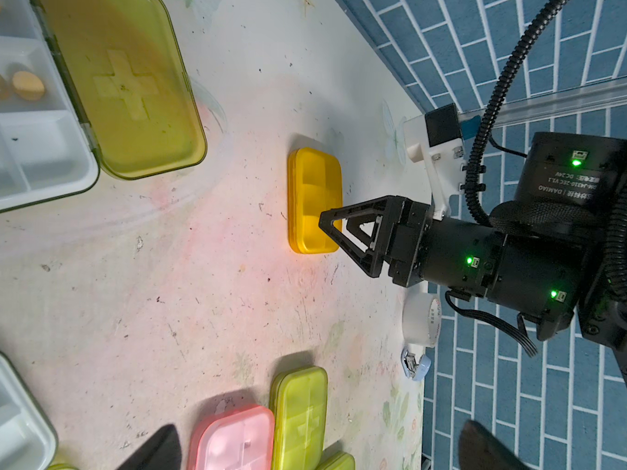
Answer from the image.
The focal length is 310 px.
Counting only the direction the gripper points, the yellow-green lid seen at 106,15 is ahead of the jaw tips by 15.3 centimeters.
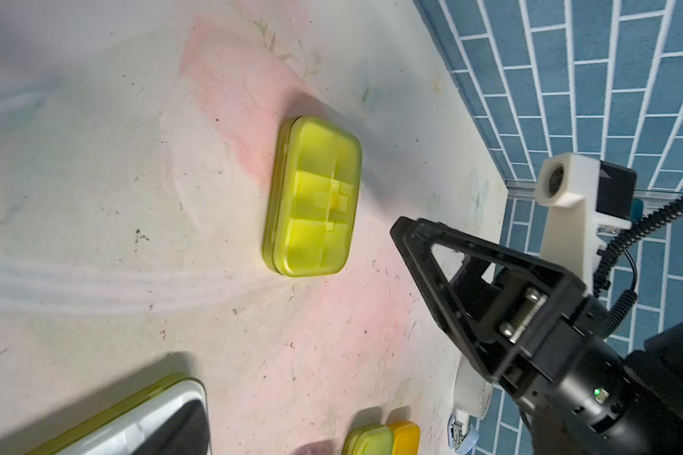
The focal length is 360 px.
Counting only the direction the gripper points, the yellow-green lid seen at 315,178 is ahead of the jaw tips by 15.6 centimeters.
